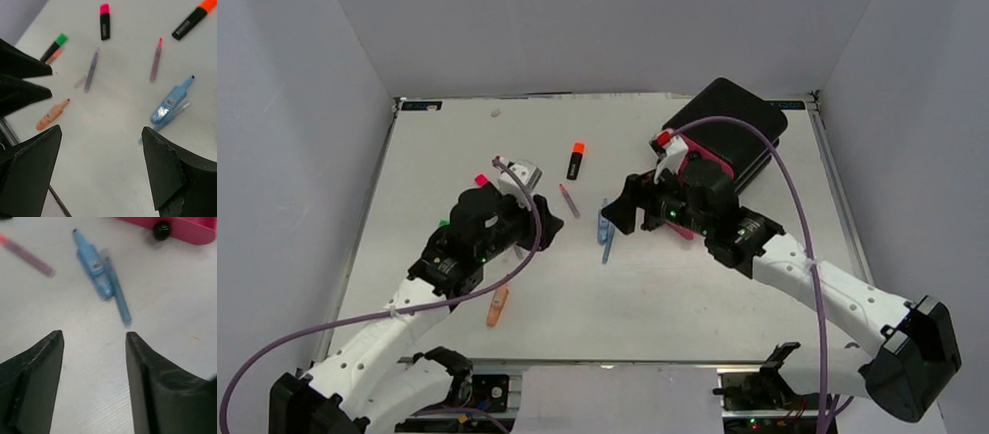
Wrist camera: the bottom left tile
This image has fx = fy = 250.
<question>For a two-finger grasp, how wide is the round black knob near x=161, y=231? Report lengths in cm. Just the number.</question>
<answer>2.8</answer>
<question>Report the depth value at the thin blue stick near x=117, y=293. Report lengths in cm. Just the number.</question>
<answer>35.3</answer>
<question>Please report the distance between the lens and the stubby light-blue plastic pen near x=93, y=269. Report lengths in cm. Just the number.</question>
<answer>34.9</answer>
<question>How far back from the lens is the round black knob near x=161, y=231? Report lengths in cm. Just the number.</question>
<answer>37.0</answer>
